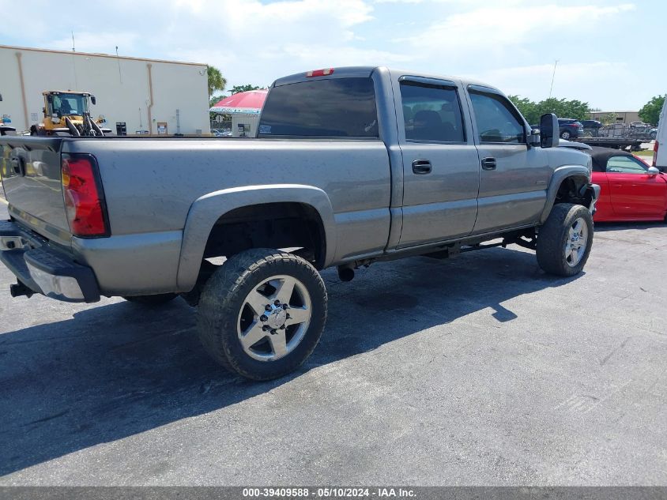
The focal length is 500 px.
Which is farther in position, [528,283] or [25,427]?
[528,283]

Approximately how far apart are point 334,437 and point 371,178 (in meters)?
1.75

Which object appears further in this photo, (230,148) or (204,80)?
(204,80)

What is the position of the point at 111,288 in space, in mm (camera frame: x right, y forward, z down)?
(-1182, 2667, 206)

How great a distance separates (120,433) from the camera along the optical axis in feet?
8.55

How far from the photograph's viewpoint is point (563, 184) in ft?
18.8

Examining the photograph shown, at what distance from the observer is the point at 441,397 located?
3001 millimetres

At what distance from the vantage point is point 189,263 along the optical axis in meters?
2.84

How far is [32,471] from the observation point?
90.1 inches

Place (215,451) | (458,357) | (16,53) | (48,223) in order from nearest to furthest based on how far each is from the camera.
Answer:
(215,451)
(48,223)
(458,357)
(16,53)

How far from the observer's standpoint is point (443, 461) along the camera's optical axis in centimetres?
241

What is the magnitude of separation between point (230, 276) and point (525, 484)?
1848mm

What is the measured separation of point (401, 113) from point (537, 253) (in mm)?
2658

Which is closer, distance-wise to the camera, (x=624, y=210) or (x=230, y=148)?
(x=230, y=148)

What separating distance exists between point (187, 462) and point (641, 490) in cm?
208

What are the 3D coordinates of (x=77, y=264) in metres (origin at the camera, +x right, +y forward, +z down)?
(-1.36, 2.66, 0.08)

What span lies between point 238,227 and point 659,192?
8222 millimetres

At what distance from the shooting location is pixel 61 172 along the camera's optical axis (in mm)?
2561

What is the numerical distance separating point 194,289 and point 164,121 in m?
35.9

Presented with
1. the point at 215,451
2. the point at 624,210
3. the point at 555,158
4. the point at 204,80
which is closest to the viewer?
the point at 215,451

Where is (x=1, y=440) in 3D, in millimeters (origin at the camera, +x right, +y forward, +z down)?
(-1672, 2522, 961)

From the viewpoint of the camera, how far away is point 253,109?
25153 millimetres

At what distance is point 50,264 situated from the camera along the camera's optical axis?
268 centimetres
